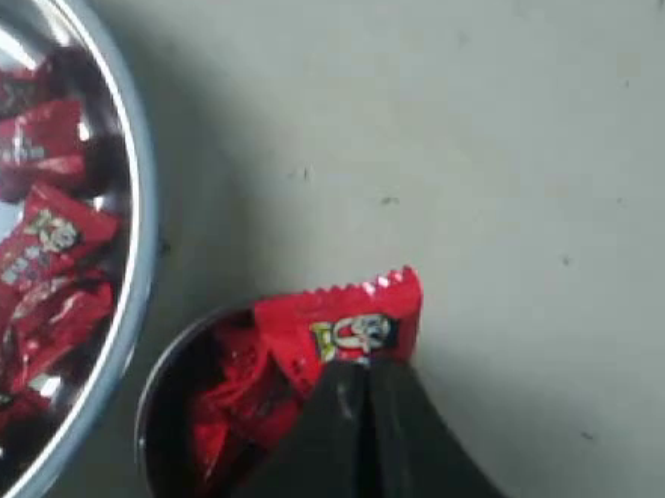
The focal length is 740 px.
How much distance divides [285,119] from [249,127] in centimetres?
1.3

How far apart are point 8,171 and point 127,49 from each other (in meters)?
0.063

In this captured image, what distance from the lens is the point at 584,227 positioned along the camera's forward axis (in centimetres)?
26.7

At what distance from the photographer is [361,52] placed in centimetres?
27.4

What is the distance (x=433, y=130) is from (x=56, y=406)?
155 mm

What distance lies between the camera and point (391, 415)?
0.097 meters

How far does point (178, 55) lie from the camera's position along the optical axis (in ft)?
0.888

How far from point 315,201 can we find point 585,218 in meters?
0.099

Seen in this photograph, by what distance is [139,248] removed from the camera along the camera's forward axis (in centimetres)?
21.7

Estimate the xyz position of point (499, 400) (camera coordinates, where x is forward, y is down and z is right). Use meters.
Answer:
(0.256, 0.052, 0.058)

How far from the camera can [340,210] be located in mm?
264

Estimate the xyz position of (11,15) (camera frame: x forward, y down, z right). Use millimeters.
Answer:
(255, -79, -108)

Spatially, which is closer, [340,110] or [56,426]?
[56,426]

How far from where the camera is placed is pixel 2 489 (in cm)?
22.4

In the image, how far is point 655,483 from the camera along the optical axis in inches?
10.01

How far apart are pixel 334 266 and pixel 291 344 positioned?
13.2 centimetres

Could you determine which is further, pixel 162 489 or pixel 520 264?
pixel 520 264

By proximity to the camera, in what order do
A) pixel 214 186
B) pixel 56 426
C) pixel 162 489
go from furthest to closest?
pixel 214 186 > pixel 56 426 > pixel 162 489

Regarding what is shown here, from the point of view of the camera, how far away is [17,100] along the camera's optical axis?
9.71 inches

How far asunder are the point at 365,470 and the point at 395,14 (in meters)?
0.215

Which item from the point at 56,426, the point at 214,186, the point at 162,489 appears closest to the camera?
the point at 162,489

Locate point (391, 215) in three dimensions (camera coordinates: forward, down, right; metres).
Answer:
(0.264, -0.012, 0.021)

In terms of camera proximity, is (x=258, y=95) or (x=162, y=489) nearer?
(x=162, y=489)
